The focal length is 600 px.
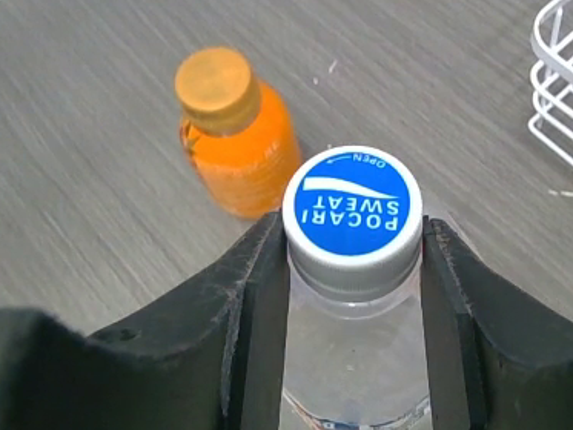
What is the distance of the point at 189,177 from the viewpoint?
415 mm

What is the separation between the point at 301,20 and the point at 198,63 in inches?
6.93

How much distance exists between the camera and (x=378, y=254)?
0.12 metres

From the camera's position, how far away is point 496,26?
425mm

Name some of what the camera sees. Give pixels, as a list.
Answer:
- clear bottle (349, 370)

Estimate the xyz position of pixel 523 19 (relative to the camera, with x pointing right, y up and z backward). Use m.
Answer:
(0.178, 0.147, -0.425)

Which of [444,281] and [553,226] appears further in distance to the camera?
[553,226]

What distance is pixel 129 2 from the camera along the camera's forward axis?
1.589 feet

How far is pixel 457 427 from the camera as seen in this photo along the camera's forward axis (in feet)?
0.29

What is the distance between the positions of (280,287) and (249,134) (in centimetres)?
20.2

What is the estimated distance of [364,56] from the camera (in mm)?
432

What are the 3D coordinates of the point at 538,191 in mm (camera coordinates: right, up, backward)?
(162, 15, -372)

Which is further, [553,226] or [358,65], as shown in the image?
[358,65]

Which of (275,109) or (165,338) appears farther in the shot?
(275,109)

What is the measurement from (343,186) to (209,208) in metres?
0.28

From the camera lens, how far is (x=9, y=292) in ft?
1.32

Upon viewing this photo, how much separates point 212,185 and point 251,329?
260 mm

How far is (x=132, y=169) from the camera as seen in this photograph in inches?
16.66
